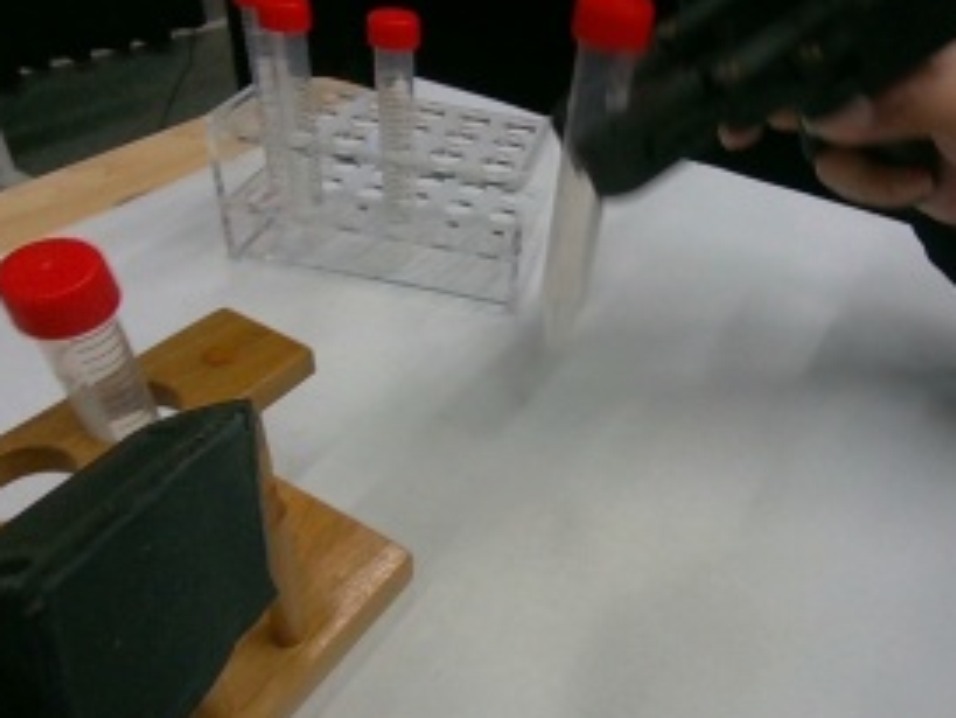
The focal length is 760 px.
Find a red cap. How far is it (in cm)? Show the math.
Pixel: (54, 278)
Opposite edges: (35, 244), (79, 332)
Size in pixels = √((79 − 35)² + (332 − 244)²) = 98 px
True size ≈ 2.1 cm
Distance from the camera = focal length × true size ÷ size in pixels = 760 × 2.1 ÷ 98 = 16.3 cm
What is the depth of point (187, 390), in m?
0.198
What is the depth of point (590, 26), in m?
0.203
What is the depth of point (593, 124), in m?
0.221
